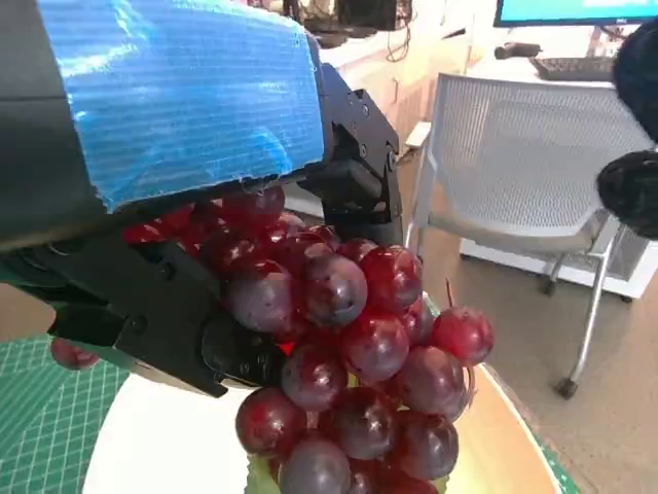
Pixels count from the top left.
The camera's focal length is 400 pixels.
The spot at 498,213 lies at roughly 101.8 centimetres from the camera.
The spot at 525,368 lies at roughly 128.6 centimetres from the camera.
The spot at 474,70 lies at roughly 110.0 centimetres from the camera.
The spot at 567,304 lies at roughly 153.6 centimetres from the camera.
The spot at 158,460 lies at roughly 24.3 centimetres from the camera.
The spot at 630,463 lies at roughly 103.7 centimetres from the camera.
